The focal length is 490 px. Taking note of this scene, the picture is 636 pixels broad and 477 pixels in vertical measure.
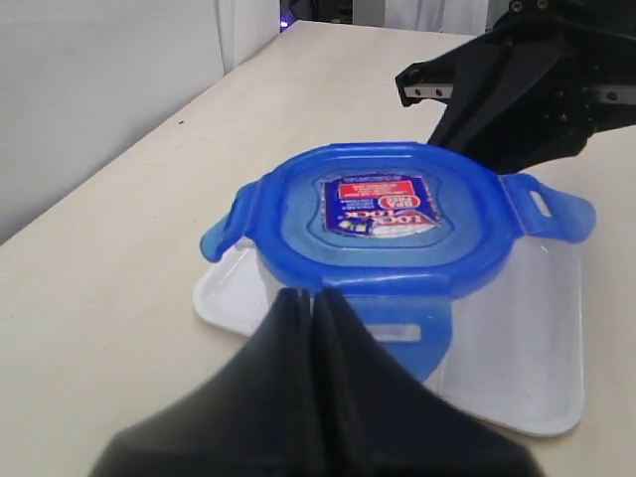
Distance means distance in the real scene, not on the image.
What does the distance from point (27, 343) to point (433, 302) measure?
32.2 centimetres

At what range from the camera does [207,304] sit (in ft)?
1.18

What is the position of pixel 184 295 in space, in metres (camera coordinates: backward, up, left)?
(-0.372, -0.060, 0.100)

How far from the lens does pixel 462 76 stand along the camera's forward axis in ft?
0.77

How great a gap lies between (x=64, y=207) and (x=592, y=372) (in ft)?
1.49

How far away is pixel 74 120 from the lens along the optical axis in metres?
0.49

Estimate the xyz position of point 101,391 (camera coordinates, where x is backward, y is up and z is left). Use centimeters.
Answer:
(-31.1, -11.0, 13.5)

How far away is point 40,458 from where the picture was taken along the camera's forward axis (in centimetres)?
27.8

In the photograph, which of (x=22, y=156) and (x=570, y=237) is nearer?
(x=570, y=237)

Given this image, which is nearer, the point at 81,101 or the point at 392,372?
the point at 392,372

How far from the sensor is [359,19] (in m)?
2.19

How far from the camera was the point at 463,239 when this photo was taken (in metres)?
0.15

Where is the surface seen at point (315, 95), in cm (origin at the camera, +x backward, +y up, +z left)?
(-64.8, 15.9, 0.0)

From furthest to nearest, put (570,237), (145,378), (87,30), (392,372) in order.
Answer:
(87,30)
(145,378)
(570,237)
(392,372)

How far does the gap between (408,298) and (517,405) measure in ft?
0.67

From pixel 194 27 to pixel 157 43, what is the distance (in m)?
0.08

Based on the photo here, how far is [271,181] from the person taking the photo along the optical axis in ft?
0.58

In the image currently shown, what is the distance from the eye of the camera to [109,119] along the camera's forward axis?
529 millimetres

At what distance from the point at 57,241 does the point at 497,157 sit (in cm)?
37.2

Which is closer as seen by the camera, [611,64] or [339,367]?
[339,367]

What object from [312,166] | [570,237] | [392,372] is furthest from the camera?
[312,166]

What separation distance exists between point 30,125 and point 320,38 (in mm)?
515

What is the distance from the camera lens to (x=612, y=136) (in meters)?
0.53
